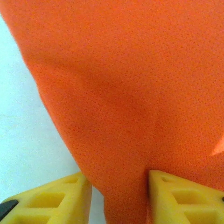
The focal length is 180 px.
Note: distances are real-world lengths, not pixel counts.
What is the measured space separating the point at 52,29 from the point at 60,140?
5.8 cm

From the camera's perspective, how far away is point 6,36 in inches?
4.08

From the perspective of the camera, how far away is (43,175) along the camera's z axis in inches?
4.18

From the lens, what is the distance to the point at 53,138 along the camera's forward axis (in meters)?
0.104

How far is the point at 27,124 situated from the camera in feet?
0.346

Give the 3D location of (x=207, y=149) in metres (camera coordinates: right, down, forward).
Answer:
(0.044, 0.018, 0.084)

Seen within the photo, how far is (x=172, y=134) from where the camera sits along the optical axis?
0.085 metres

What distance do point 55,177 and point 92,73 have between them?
0.064 meters

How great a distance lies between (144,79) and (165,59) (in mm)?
13

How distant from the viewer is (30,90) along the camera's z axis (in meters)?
0.104

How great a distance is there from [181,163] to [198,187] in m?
0.016

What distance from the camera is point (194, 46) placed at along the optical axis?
8.2 cm

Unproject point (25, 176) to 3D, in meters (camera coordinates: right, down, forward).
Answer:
(-0.050, 0.038, 0.107)

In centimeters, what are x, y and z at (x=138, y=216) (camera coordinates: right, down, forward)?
(1.3, 5.1, 9.0)

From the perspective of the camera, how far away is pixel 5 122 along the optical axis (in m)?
0.106

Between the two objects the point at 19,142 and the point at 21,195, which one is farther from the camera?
the point at 19,142

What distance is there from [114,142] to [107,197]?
0.083ft

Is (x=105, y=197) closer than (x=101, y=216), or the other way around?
(x=105, y=197)

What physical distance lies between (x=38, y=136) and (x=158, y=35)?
8.3 cm

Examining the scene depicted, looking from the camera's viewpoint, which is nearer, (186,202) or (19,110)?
(186,202)

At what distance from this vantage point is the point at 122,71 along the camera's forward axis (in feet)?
0.272
